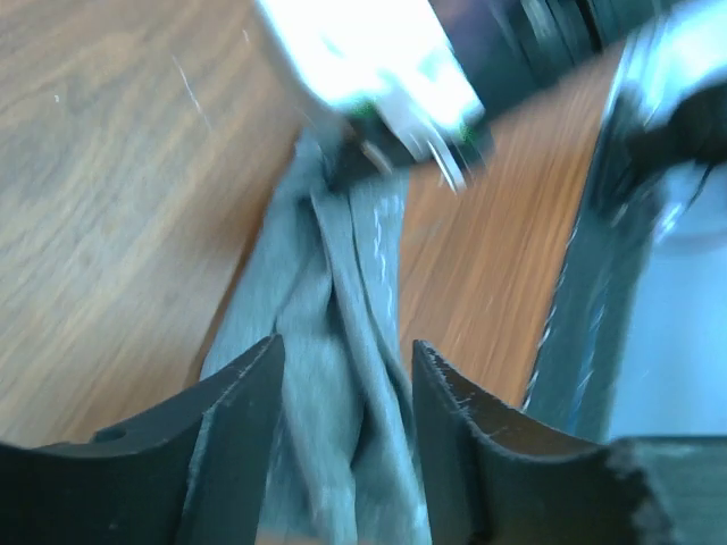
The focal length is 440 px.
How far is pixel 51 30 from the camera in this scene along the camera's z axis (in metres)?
0.227

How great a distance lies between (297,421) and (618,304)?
0.381m

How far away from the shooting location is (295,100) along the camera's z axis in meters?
0.297

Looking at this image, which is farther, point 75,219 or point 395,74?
point 75,219

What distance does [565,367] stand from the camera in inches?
15.99

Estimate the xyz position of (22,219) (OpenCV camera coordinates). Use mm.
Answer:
(-166, -27, 209)

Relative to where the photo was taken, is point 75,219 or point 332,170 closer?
point 75,219

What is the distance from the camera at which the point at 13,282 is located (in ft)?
0.668

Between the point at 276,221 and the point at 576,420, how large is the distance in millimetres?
324

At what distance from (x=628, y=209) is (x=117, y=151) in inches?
19.62

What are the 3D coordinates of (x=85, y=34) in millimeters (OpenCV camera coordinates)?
(-153, -129, 235)

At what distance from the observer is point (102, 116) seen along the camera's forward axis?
0.233 meters

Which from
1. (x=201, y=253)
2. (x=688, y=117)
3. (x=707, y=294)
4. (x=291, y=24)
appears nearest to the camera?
(x=291, y=24)

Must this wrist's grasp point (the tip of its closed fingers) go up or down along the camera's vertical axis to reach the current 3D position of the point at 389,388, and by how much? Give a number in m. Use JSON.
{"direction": "down", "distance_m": 0.044}

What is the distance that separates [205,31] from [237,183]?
0.097m

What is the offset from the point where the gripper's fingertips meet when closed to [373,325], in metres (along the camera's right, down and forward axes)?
(0.010, 0.006, 0.126)

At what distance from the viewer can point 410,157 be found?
0.180 m

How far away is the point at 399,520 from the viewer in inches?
10.60

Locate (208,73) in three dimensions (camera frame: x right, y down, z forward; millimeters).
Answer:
(-99, -124, 268)

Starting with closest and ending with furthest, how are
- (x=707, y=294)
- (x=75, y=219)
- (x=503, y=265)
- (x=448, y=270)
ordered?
(x=75, y=219) < (x=448, y=270) < (x=503, y=265) < (x=707, y=294)

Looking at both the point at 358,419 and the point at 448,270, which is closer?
the point at 358,419

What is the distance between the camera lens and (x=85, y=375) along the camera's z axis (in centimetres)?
21.3

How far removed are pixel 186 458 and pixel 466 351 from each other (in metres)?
0.300

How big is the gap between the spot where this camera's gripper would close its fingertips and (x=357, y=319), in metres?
0.115

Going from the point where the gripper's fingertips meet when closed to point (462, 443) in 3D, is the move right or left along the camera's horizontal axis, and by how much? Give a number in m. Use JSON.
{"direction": "right", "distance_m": 0.023}

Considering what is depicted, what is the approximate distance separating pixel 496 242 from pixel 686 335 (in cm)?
33.0

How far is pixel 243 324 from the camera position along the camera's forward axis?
0.805ft
